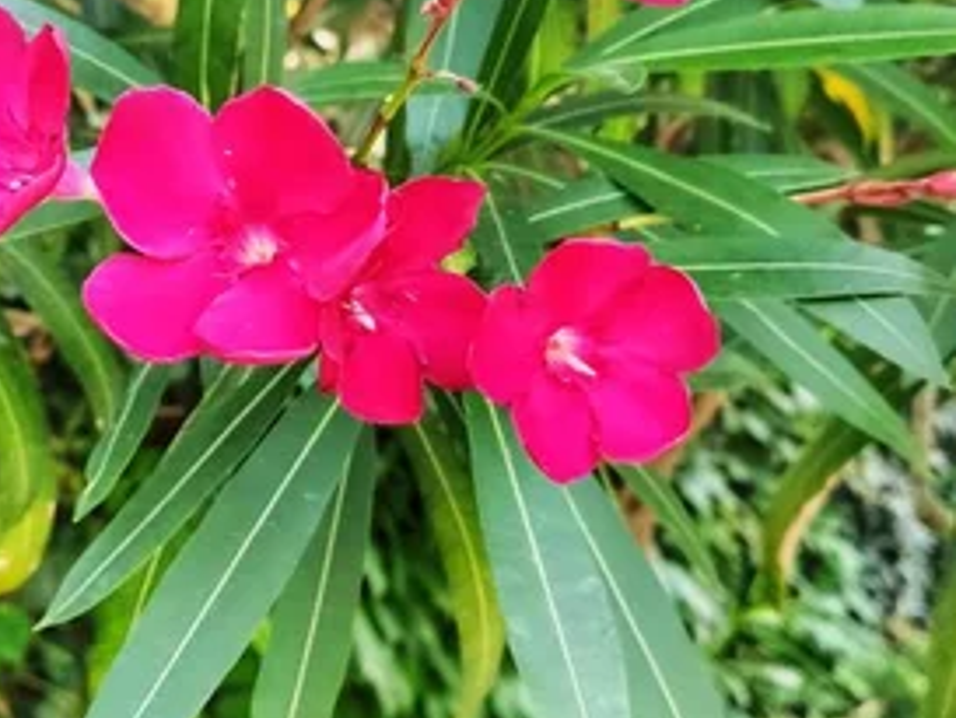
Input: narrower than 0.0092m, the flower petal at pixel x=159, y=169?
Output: No
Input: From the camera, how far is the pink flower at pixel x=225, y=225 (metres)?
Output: It's about 0.435m away.
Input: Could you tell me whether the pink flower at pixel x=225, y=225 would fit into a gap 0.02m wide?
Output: No
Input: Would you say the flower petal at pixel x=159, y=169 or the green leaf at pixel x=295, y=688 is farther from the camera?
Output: The green leaf, it's more distant.
